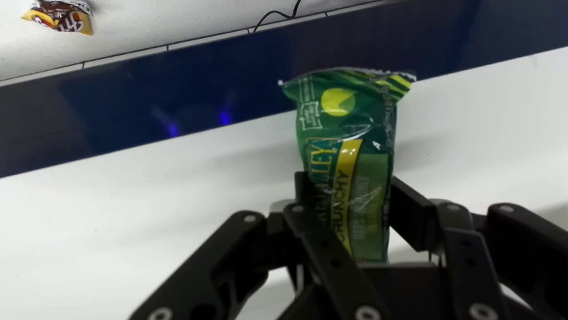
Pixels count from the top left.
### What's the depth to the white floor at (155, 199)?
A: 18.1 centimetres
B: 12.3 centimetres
A: 18.1 centimetres

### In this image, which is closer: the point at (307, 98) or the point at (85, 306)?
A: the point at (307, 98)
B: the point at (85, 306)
A: the point at (307, 98)

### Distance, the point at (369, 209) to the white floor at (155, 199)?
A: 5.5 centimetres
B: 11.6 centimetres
B: 11.6 centimetres

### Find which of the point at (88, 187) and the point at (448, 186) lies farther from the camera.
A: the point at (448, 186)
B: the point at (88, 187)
A: the point at (448, 186)

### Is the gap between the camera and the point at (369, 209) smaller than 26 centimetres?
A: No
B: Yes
B: Yes

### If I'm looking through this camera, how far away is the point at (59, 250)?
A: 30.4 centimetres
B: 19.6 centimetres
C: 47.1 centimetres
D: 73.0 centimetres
B: 19.6 centimetres

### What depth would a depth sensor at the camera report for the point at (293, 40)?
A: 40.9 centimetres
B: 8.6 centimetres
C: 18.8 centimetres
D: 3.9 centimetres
C: 18.8 centimetres

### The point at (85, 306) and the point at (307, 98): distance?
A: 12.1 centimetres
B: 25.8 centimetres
B: 25.8 centimetres

